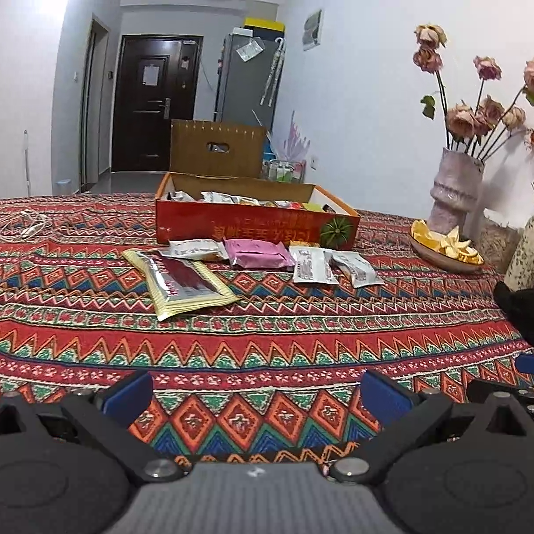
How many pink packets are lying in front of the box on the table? There is one pink packet.
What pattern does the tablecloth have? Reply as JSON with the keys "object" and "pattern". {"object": "tablecloth", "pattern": "rows of zigzags and diamonds"}
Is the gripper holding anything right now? No, there is nothing between its jaws.
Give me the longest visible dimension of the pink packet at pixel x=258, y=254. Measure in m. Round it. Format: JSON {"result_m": 0.09}
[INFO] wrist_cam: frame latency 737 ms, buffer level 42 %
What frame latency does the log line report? 737 ms
